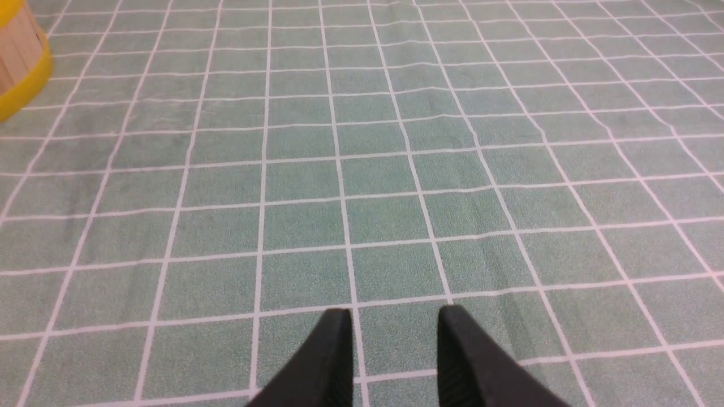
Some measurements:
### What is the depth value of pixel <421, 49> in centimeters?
45.1 cm

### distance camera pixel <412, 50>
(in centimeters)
44.9 cm

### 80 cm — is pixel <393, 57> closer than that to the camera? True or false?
true

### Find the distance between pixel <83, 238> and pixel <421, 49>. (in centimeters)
30.6 cm

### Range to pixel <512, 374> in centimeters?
8.5 cm

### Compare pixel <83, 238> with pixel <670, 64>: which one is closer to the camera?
pixel <83, 238>

